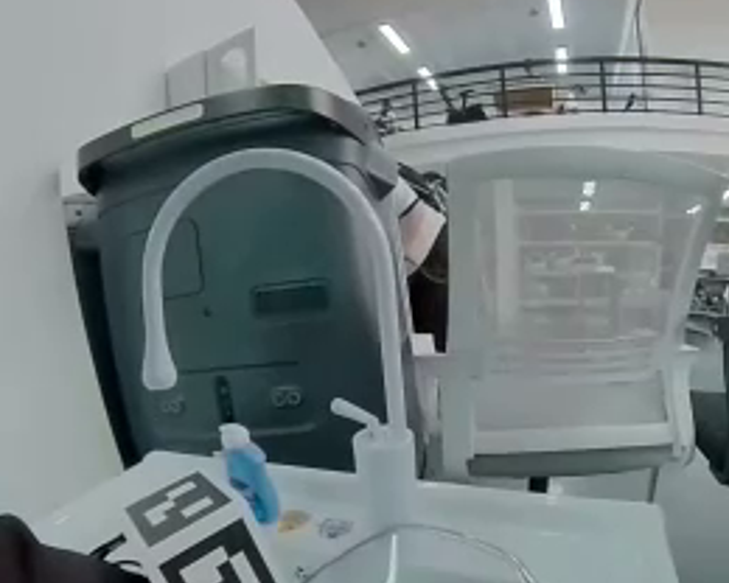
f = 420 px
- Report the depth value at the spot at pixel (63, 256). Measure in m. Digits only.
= 0.716
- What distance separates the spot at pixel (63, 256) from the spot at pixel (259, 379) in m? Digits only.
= 0.422
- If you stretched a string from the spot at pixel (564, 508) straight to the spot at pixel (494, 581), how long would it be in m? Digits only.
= 0.113
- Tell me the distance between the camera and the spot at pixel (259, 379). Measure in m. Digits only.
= 0.718
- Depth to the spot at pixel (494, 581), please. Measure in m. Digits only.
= 0.283
